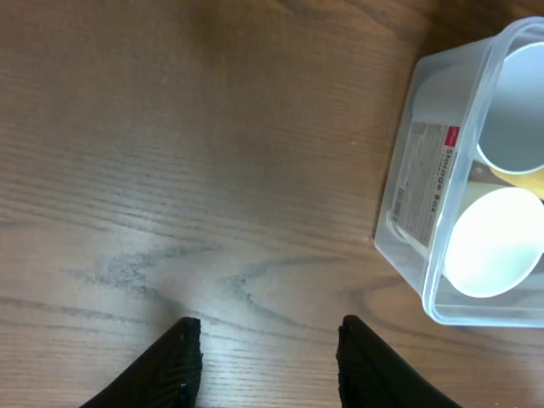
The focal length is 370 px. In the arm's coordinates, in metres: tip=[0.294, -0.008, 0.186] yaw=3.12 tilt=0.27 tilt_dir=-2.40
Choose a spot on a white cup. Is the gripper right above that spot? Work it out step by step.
White cup: at (538, 102)
Where the gripper would land: (210, 181)
Gap right in the image: about 0.211 m
Gap up in the image: about 0.060 m
Image right, in the arm's axes = (cos(yaw), sin(yaw)) = (cos(3.12), sin(3.12)) = (-1.000, 0.022)
Image up, in the arm's axes = (-sin(yaw), cos(yaw)) = (-0.022, -1.000)
Move = gap right * image right + gap up * image up = 0.211 * (-1.000, 0.022) + 0.060 * (-0.022, -1.000) = (-0.212, -0.055) m
Goal = tip + move = (0.294, -0.008) + (-0.212, -0.055) = (0.082, -0.063) m
Length of the move = sqrt((-0.212)^2 + (-0.055)^2) = 0.219 m
Lined up (within 0.02 m)? 0.219 >= 0.02, so no
